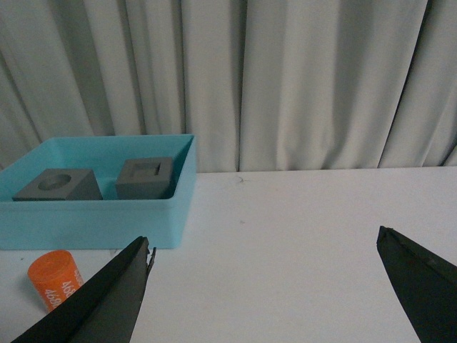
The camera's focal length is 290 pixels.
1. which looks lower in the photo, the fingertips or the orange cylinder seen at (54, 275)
the orange cylinder seen at (54, 275)
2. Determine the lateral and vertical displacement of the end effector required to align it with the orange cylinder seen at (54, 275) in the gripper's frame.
21.3 cm left, then 19.8 cm down
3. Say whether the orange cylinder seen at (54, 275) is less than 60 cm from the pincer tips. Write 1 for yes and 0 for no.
1
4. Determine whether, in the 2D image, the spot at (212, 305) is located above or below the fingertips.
below
